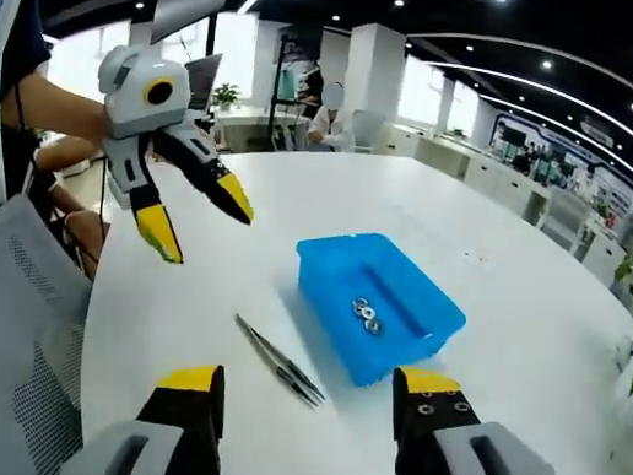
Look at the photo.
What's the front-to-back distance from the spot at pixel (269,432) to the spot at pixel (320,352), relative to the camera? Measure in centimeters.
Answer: Roughly 7.5 cm
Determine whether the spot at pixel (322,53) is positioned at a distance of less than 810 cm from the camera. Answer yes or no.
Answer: Yes
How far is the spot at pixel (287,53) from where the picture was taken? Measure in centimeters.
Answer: Roughly 167.1 cm
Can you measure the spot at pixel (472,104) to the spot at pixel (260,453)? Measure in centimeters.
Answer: Roughly 691.5 cm
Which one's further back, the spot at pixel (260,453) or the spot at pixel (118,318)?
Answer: The spot at pixel (118,318)
